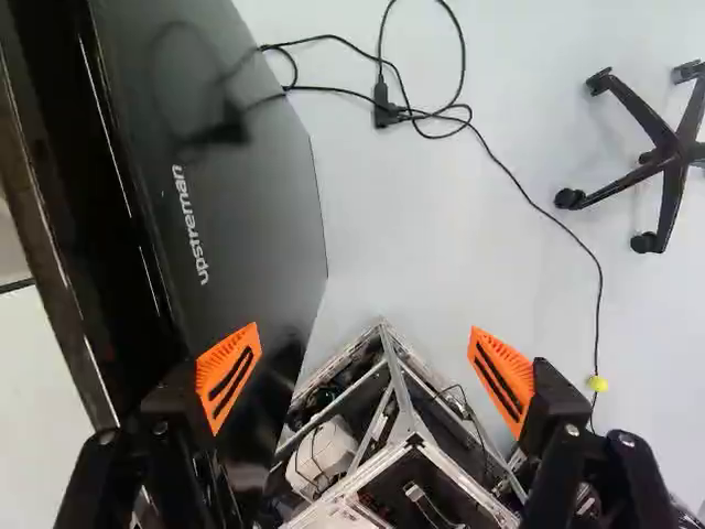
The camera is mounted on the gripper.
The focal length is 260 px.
**Question:** Camera-to-point at (622, 377) range, in centimetres?
**Answer:** 114.5 centimeters

**Question:** Is the point at (600, 183) or is the point at (486, 363) the farther one from the camera?
**Answer:** The point at (600, 183)

**Question:** Could you check if the point at (587, 263) is closer to the camera than 50 centimeters?
**Answer:** No

**Question:** depth of the point at (463, 202)
I need it in centimetres.
**Answer:** 90.8 centimeters

**Question:** Is the camera more than 200 centimeters away from the point at (327, 384)?
**Answer:** No

**Question:** Range to the point at (604, 323), in centimetres?
**Answer:** 106.9 centimeters

**Question:** Measure the straight-line distance from the point at (587, 263) to the point at (622, 377). I need it in centimetres.
**Answer:** 59.7 centimeters

